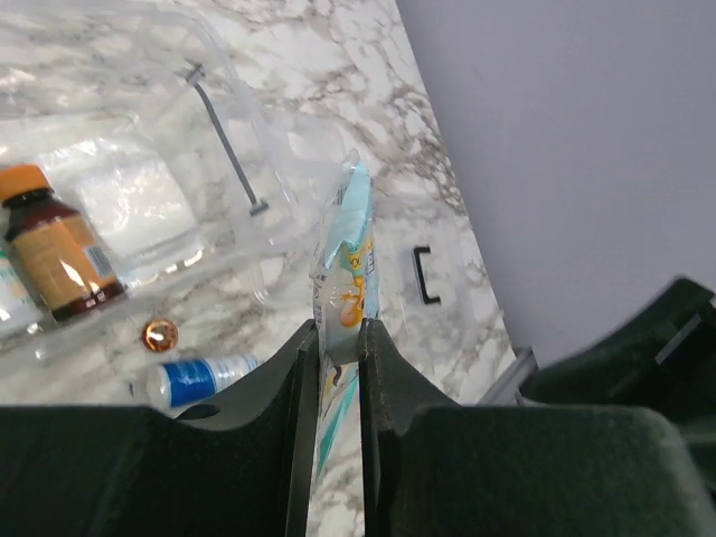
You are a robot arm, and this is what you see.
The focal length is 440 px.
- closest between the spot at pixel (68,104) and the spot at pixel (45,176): the spot at pixel (45,176)
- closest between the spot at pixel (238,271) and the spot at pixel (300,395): the spot at pixel (300,395)
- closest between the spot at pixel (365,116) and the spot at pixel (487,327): the spot at pixel (365,116)
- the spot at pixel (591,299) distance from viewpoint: 71.1 centimeters
